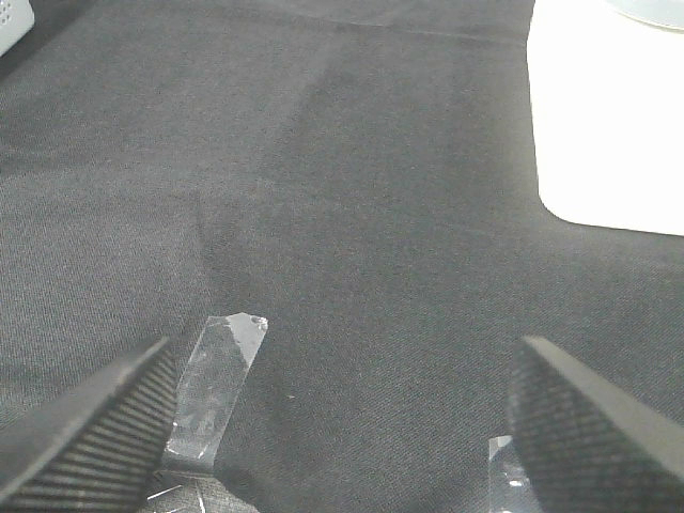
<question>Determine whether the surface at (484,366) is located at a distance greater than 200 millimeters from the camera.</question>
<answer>yes</answer>
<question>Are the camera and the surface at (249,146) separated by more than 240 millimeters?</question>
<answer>yes</answer>
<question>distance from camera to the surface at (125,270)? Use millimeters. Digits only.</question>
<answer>406</answer>
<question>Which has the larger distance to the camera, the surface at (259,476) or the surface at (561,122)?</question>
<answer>surface at (561,122)</answer>
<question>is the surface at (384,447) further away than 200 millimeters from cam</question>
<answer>yes</answer>
